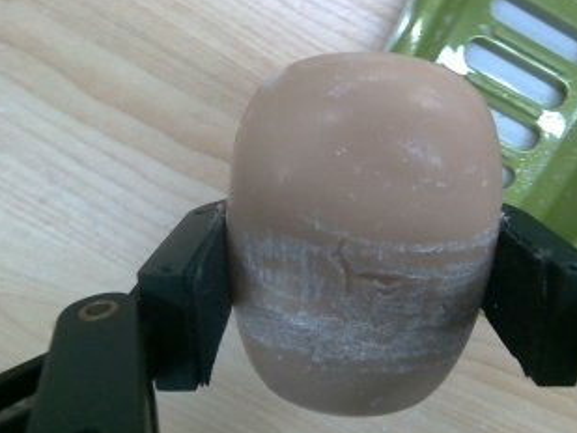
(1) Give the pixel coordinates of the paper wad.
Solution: Not in frame
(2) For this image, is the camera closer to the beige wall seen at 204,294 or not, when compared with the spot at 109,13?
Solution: Not in this picture
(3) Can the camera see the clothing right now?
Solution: No
